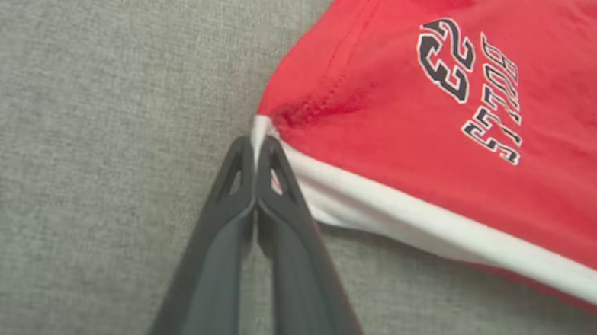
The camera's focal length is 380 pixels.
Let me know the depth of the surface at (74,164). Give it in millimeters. About 99 millimeters.
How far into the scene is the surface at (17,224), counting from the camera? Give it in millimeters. Roughly 89 millimeters from the viewpoint.
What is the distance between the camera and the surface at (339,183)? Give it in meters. Its depth is about 0.125 meters.
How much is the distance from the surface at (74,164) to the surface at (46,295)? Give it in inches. About 1.4 inches.
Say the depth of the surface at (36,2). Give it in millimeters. Roughly 109 millimeters from the viewpoint.
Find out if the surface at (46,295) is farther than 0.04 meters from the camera Yes.
